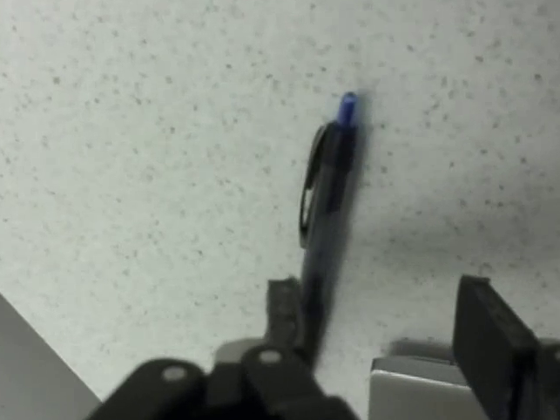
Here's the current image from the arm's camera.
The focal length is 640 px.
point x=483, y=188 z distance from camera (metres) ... 0.193
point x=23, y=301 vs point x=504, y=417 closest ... point x=504, y=417
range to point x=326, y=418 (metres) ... 0.097
